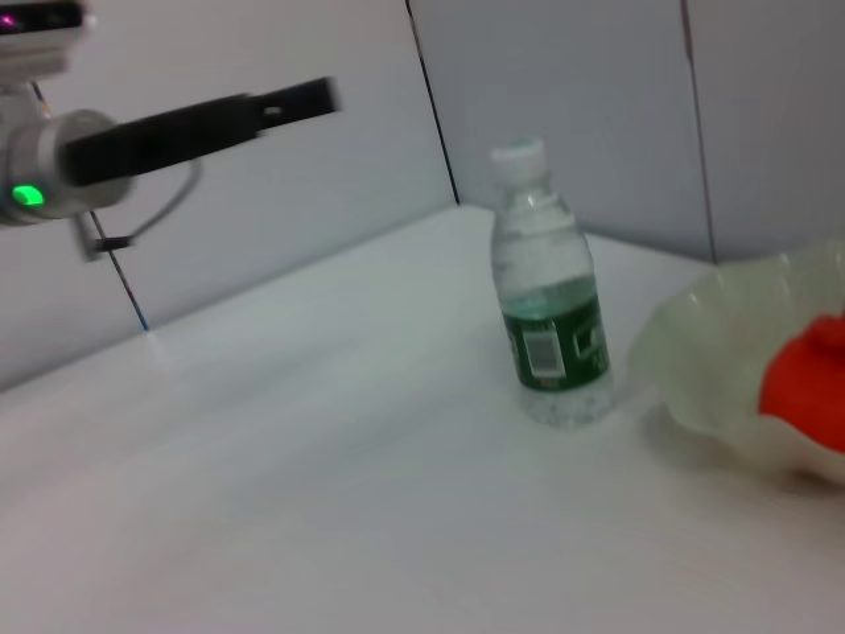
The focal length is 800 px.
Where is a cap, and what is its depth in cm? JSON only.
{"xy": [520, 164], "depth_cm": 44.1}
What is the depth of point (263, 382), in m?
0.679
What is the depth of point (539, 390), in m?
0.491
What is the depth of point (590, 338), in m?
0.477
